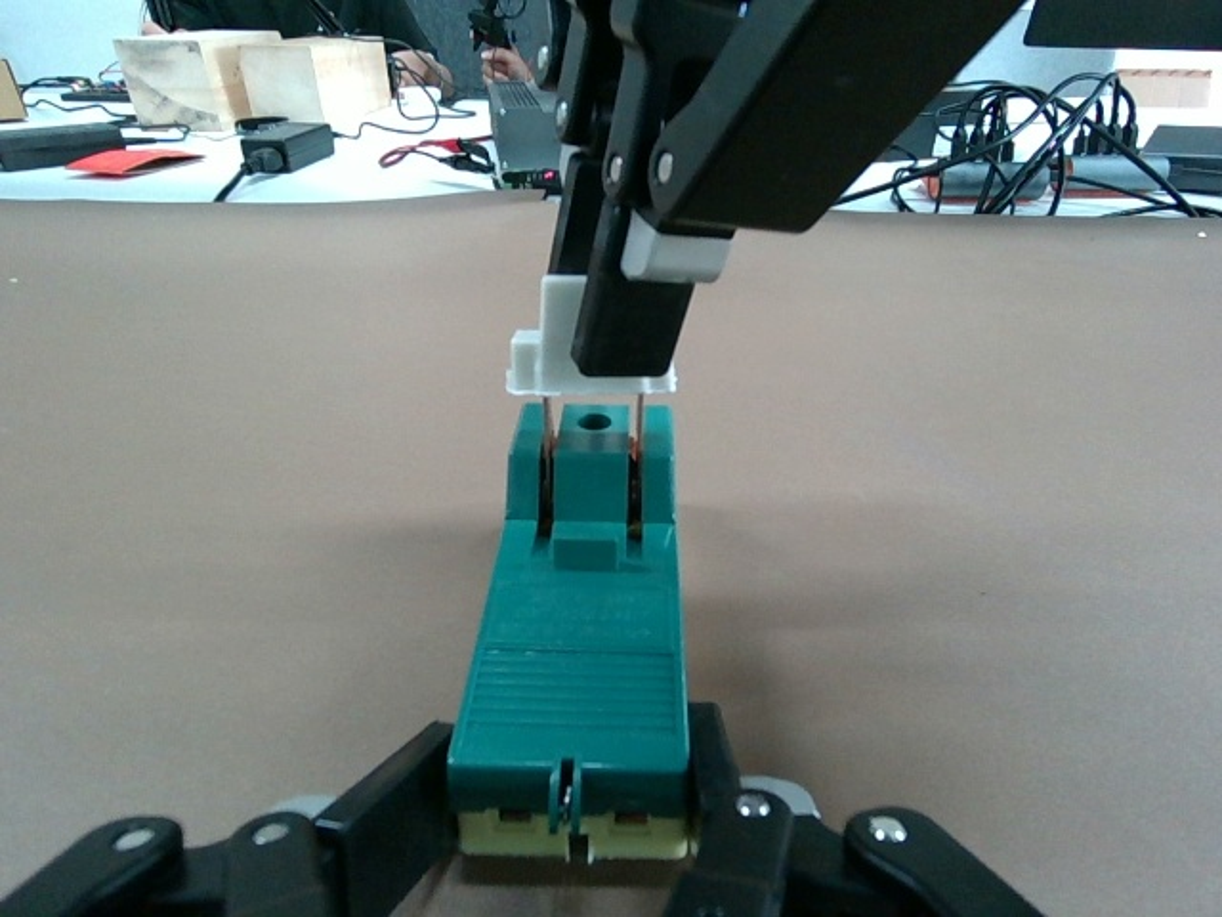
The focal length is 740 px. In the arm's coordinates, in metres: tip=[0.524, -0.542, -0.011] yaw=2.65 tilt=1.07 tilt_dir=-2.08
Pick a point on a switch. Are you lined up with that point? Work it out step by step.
Switch: pixel (573, 671)
Spot straight below the gripper: (570, 746)
Gap right in the image ≈ 0.002 m
Gap up in the image ≈ -0.008 m (measured parallel to the ground, though from here the point appears above the landing spot)
Image right, in the arm's axes = (cos(yaw), sin(yaw)) = (cos(2.65), sin(2.65)) = (-0.882, 0.472)
Image up, in the arm's axes = (-sin(yaw), cos(yaw)) = (-0.472, -0.882)
Move = gap right × image right + gap up × image up = 0.002 × (-0.882, 0.472) + (-0.008) × (-0.472, -0.882) = (0.002, 0.008) m
New position = tip + move = (0.524, -0.542) + (0.002, 0.008) = (0.526, -0.534) m
Distance to move = √(0.002² + 0.008²) = 0.008 m
Lined up (within 0.02 m)? 0.008 < 0.02, so yes
